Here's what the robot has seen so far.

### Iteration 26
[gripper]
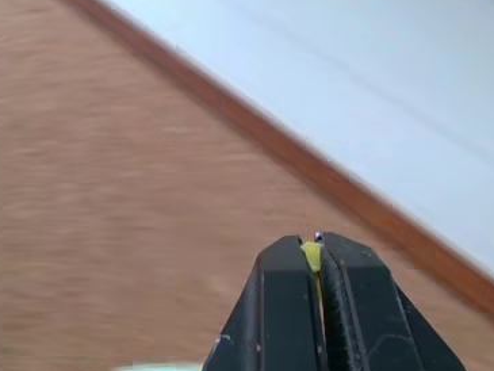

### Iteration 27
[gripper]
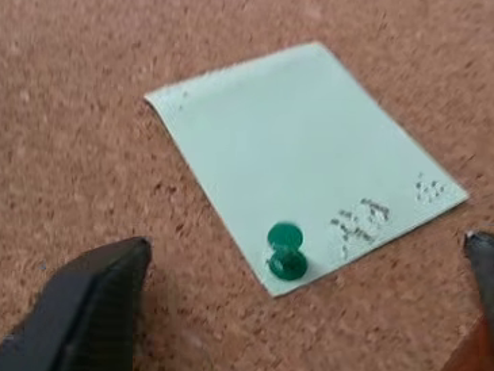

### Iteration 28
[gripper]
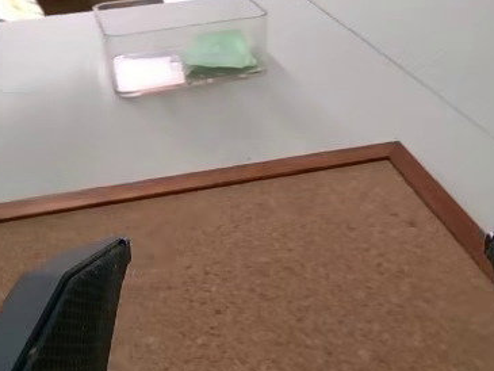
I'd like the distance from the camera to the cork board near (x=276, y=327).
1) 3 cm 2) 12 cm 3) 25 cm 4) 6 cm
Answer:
3
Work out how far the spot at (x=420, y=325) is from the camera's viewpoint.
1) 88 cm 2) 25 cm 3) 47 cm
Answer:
2
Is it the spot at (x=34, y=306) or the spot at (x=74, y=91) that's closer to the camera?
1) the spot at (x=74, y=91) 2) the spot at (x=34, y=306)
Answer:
2
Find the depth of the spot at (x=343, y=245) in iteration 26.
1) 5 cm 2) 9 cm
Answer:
2
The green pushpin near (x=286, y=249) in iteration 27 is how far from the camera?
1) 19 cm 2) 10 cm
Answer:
2
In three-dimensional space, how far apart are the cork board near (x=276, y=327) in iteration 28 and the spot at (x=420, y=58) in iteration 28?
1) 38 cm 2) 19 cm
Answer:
1
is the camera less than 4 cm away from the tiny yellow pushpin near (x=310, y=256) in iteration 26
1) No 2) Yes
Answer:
1
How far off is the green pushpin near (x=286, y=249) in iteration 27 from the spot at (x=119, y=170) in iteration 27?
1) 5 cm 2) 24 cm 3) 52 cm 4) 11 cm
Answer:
1
